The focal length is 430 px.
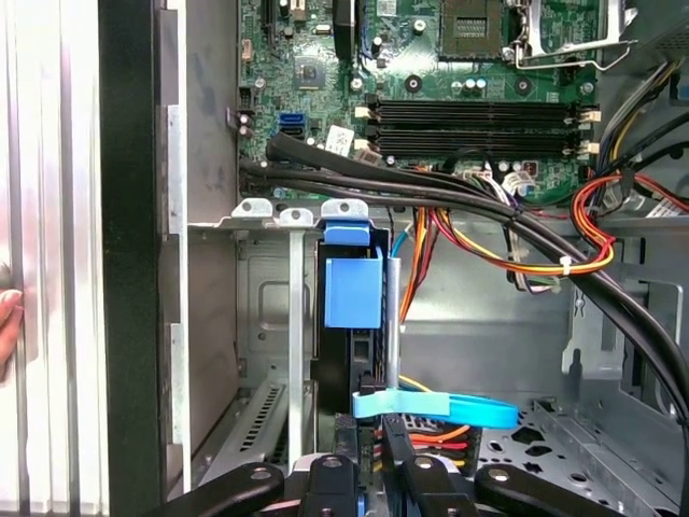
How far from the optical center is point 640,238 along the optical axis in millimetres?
247

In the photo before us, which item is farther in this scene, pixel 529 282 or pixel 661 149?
pixel 661 149

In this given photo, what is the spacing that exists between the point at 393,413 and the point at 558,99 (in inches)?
9.82

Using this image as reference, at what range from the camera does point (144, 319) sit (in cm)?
14.5

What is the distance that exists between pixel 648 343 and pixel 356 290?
146 mm

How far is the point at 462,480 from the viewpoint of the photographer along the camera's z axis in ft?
0.358

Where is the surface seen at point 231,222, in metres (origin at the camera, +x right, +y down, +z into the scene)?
(-0.044, -0.016, 0.165)

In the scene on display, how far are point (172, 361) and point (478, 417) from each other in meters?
0.113

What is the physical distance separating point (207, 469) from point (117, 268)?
10.9cm

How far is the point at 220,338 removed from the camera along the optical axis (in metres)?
0.269

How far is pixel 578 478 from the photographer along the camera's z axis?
0.736 feet

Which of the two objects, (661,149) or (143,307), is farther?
(661,149)

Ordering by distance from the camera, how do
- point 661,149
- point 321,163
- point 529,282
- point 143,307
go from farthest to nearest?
point 661,149
point 529,282
point 321,163
point 143,307

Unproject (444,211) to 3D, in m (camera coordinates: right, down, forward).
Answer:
(0.056, -0.029, 0.240)

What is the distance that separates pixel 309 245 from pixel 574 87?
23.8cm

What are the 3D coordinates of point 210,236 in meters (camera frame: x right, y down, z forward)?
(-0.080, -0.016, 0.255)

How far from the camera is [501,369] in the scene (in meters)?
0.321

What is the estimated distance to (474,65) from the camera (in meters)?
0.290

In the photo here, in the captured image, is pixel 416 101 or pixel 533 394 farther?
pixel 533 394

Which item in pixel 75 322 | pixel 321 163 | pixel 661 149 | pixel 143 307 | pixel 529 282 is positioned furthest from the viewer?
pixel 75 322

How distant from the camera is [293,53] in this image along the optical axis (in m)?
0.292

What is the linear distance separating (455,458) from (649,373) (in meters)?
0.210

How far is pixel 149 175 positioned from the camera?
5.58 inches
